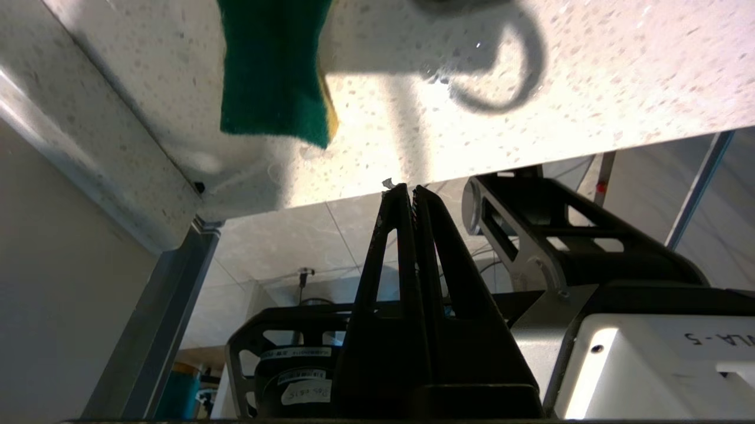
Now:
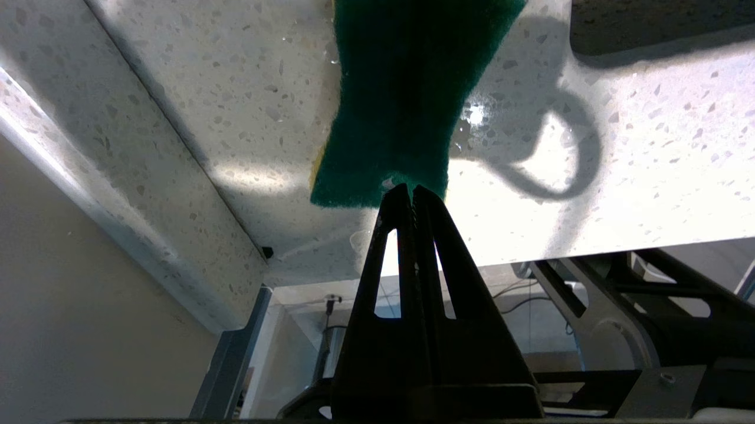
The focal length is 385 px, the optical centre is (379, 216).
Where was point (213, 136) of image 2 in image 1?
[136, 78]
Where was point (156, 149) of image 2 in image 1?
[84, 87]
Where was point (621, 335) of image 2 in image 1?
[540, 269]
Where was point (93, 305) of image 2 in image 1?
[36, 211]
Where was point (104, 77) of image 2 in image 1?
[28, 21]
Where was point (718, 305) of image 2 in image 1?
[629, 242]
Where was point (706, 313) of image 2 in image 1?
[620, 249]
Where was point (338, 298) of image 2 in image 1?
[311, 271]
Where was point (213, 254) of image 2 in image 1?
[145, 181]
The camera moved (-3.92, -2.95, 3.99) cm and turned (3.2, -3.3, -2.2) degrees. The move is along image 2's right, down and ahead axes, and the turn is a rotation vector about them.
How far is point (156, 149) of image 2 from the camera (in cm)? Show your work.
Match in image 1: (84, 87)
Lens distortion: small
With the camera's turn undone = (84, 87) rotated by (-3.2, 3.3, 2.2) degrees = (127, 105)
Disparity in y = 105 − 149 = -44 px
Pixels from centre = 105 − 216 = -111 px
Depth = (focal length × move down − pixels from centre × move ahead) / disparity = (385 × (-2.95) − (-111) × 3.99) / (-44) = (-1135.75 − (-442.89)) / (-44) = -692.86 / (-44) = 15.7 cm
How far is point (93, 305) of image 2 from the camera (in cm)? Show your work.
Match in image 1: (36, 211)
Lens distortion: small
With the camera's turn undone = (36, 211) rotated by (-3.2, 3.3, 2.2) degrees = (74, 220)
Disparity in y = 220 − 305 = -85 px
Pixels from centre = 220 − 216 = 4 px
Depth = (focal length × move down − pixels from centre × move ahead) / disparity = (385 × (-2.95) − 4 × 3.99) / (-85) = (-1135.75 − 15.96) / (-85) = -1151.71 / (-85) = 13.5 cm
